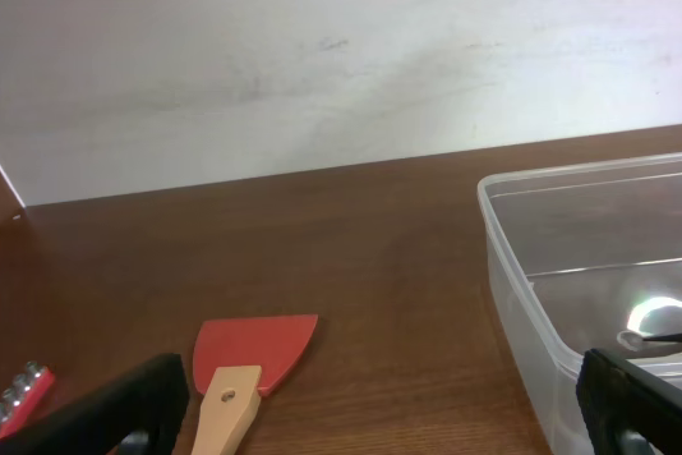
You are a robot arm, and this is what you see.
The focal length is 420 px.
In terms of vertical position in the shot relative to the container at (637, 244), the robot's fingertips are further down.
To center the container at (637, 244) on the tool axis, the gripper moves 21.5 cm right and 9.7 cm down.
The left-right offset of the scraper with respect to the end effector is 10.3 cm left.
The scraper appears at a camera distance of 31.3 cm.
